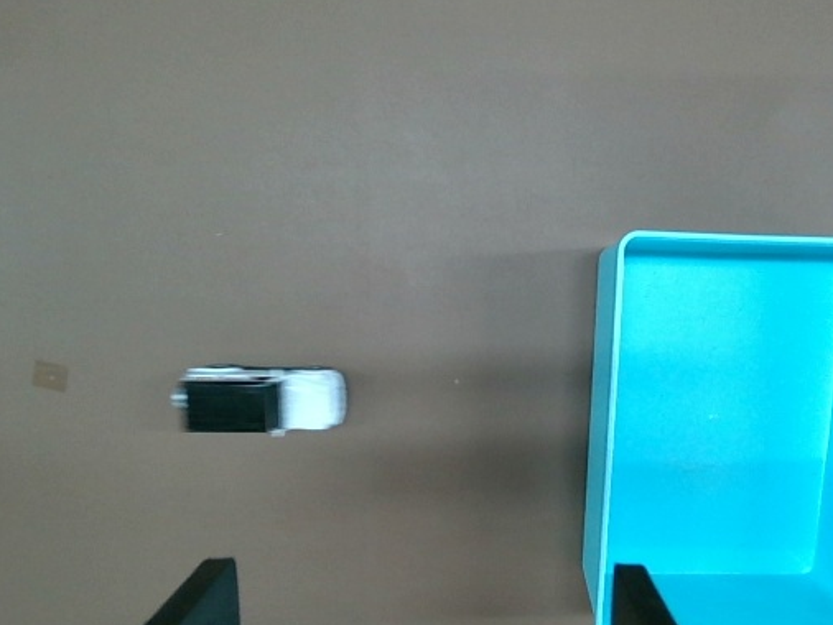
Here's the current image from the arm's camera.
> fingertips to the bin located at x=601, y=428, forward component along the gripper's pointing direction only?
approximately 13.0 inches
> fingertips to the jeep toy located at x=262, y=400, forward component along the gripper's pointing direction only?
approximately 11.7 inches
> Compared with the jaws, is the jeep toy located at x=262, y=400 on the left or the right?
left
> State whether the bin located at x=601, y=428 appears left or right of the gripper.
right
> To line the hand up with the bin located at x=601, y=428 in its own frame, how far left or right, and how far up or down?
4.5 inches to the right; 1.7 inches down
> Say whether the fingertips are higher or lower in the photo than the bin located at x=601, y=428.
lower
